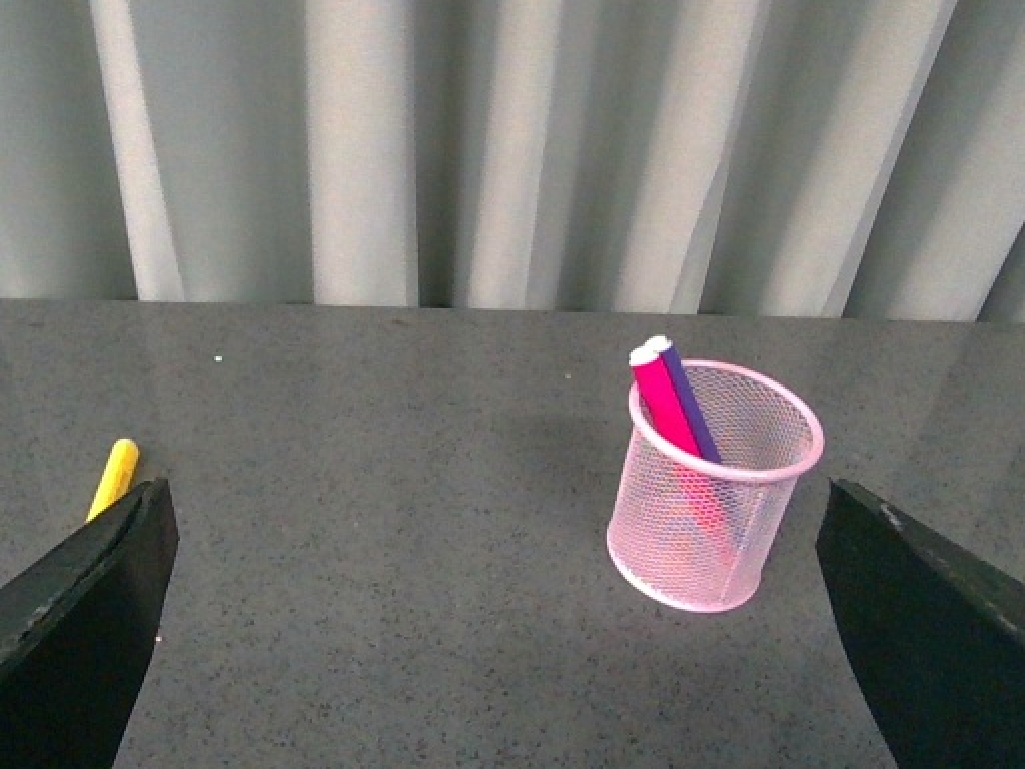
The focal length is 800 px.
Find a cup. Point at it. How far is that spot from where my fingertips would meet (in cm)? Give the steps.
Where the fingertips would meet: pixel (486, 513), depth ≈ 10.2 cm
Cup: pixel (715, 485), depth ≈ 35.4 cm
Ahead = object depth - fingertip depth = 35.4 - 10.2 = 25.2 cm
Right of the fingertips ≈ 12.4 cm
Down from the fingertips ≈ 4.1 cm
Distance = sqrt(ahead^2 + right^2 + down^2) = sqrt(25.2^2 + 12.4^2 + 4.1^2) = 28.4 cm
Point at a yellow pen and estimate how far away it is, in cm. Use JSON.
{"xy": [113, 479], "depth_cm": 45.6}
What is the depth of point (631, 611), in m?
0.399
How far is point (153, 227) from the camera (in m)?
0.626
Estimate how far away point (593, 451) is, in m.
0.510
